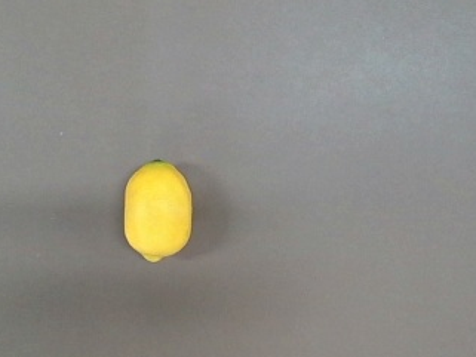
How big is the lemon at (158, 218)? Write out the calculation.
Physical size ~ 9.1 cm
Edge pixels: (158, 160), (158, 261)
Apparent size = 261 - 160 = 101 px
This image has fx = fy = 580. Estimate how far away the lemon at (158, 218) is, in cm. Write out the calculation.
Distance = focal length * physical size / apparent size = 580 * 9.1 / 101 = 52.3 cm
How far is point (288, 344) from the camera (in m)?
0.57
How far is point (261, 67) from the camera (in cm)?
53.7
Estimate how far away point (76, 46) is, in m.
0.54
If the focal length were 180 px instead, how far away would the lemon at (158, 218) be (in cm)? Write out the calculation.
Distance = focal length * physical size / apparent size = 180 * 9.1 / 101 = 16.2 cm
